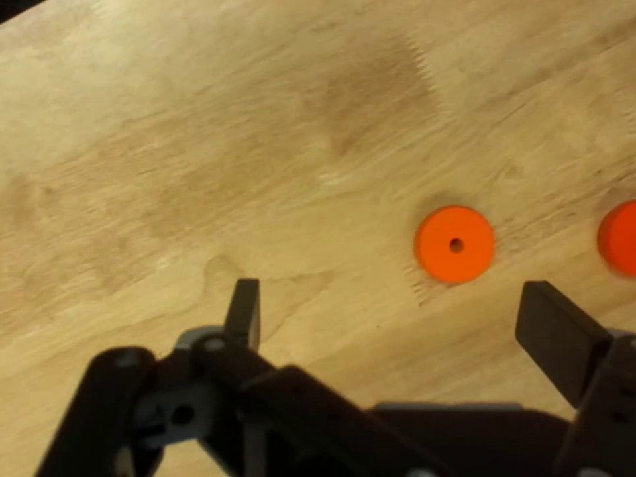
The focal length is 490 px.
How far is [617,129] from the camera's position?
0.811ft

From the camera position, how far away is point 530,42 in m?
0.245

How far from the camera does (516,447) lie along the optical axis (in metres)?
0.087

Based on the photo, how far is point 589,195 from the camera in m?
0.248

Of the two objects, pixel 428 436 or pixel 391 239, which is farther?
pixel 391 239

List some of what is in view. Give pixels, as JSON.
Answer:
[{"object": "orange ring", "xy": [468, 258]}]

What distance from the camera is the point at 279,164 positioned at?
24.5 centimetres

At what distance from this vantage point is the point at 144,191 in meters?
0.244

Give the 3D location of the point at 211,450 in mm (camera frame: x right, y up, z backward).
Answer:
(-25, -49, -111)

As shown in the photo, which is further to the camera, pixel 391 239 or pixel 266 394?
pixel 391 239

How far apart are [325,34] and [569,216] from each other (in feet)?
0.499

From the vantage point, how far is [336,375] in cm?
24.9

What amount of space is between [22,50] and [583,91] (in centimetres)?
28.2

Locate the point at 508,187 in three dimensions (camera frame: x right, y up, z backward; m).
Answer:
(0.095, 0.025, -0.247)

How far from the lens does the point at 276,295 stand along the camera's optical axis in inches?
9.73

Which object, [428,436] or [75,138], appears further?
[75,138]

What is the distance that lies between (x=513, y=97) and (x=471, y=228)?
0.070 m

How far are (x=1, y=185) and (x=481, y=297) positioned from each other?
25.2 cm
